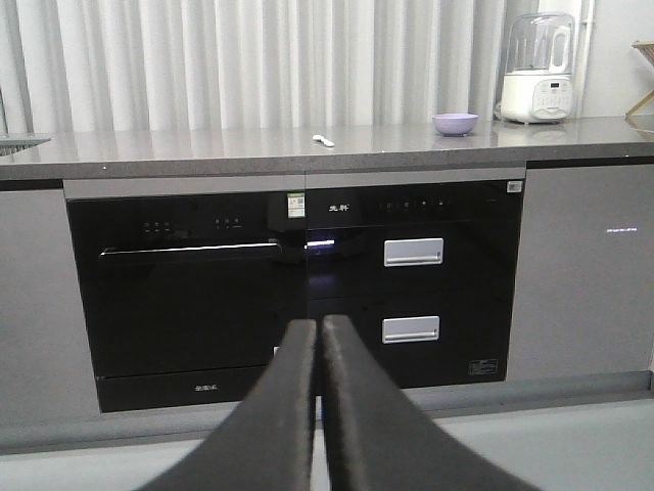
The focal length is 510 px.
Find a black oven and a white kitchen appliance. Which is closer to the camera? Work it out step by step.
Black oven: at (194, 280), depth ≈ 132.8 cm
White kitchen appliance: at (536, 92), depth ≈ 170.8 cm
Depths: 132.8 < 170.8
Closer: black oven
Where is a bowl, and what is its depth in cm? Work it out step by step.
Pixel: (453, 123)
Endpoints: (434, 124), (474, 124)
Apparent size = 474 - 434 = 40 px
True size ≈ 11.3 cm
Depth = focal length × true size / apparent size = 510 × 11.3 / 40 = 144.1 cm
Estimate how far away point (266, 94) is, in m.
1.836
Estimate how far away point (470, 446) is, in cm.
144.1
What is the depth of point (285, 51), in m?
1.825
